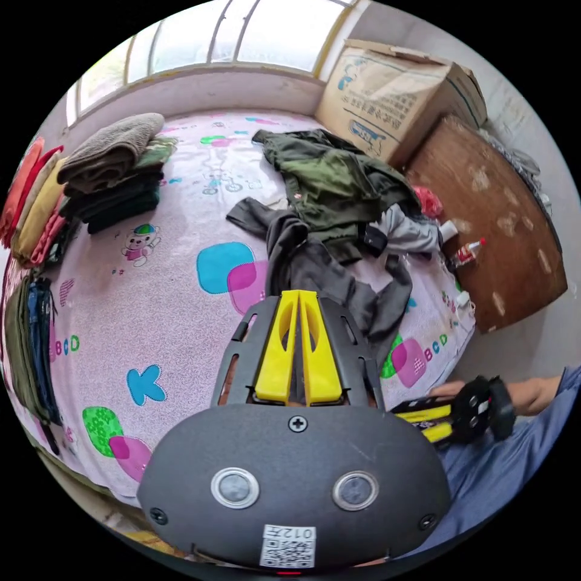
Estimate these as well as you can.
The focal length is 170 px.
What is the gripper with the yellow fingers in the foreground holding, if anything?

It doesn't appear to be holding anything, as its yellow fingers are closed together with nothing visible between them.

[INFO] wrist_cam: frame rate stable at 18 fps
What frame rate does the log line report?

The log line reports a frame rate of 18 fps.

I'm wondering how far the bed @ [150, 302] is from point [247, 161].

About 28.5 inches.

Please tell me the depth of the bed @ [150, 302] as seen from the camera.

13.1 inches or so.

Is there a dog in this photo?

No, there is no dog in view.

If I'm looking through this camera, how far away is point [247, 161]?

That's 24.9 inches.

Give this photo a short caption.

Sorting clothes on a patterned sheet

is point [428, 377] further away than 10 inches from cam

yes

